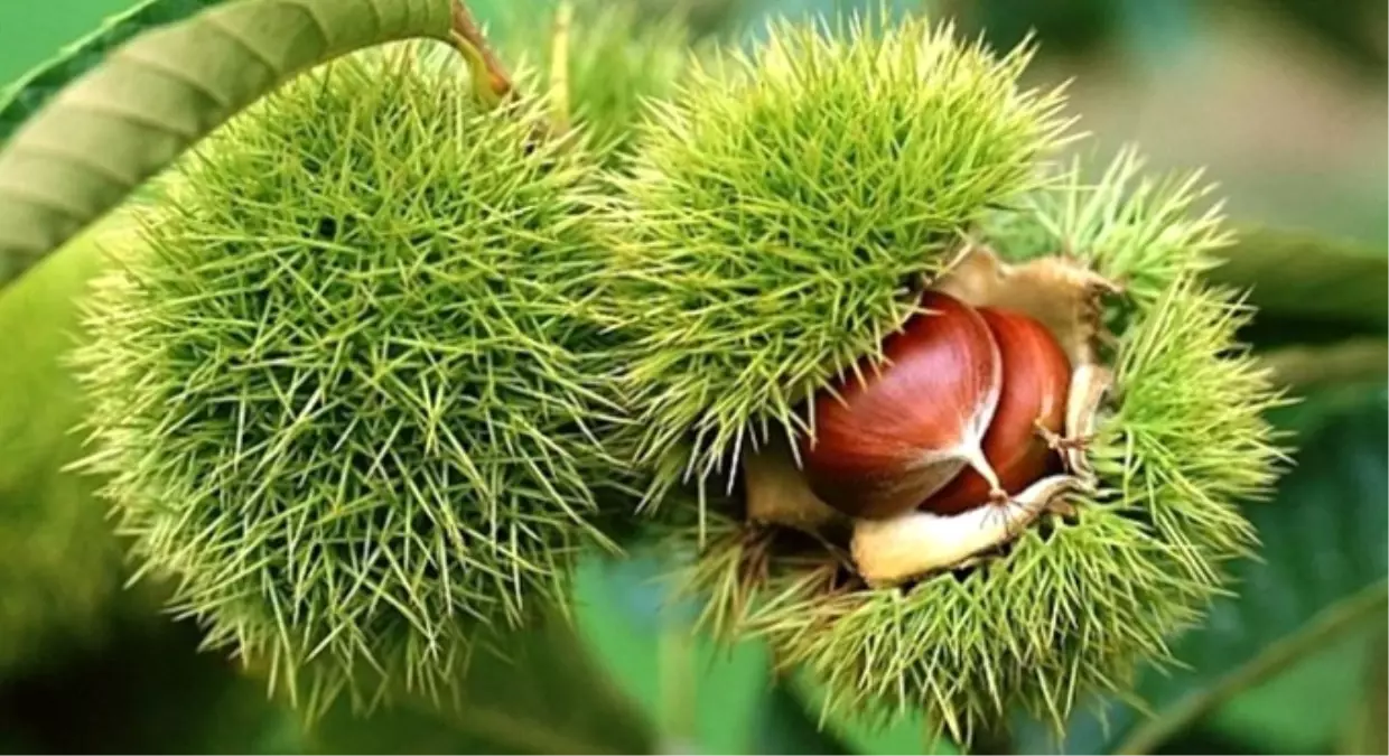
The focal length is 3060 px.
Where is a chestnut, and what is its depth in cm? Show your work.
Pixel: (906, 416)
Endpoints: (831, 505), (987, 322)
Apparent size = sqrt((987 - 831)^2 + (505 - 322)^2) = 240 px
Real size: about 2.6 cm
Depth = focal length * real size / apparent size = 3060 * 2.6 / 240 = 33.1 cm
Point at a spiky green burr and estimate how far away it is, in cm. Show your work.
Pixel: (360, 379)
Endpoints: (316, 706), (399, 50)
Apparent size = sqrt((399 - 316)^2 + (706 - 50)^2) = 661 px
Real size: about 7.0 cm
Depth = focal length * real size / apparent size = 3060 * 7.0 / 661 = 32.4 cm
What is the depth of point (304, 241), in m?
0.318
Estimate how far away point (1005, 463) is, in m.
0.334
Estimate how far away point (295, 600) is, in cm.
32.5
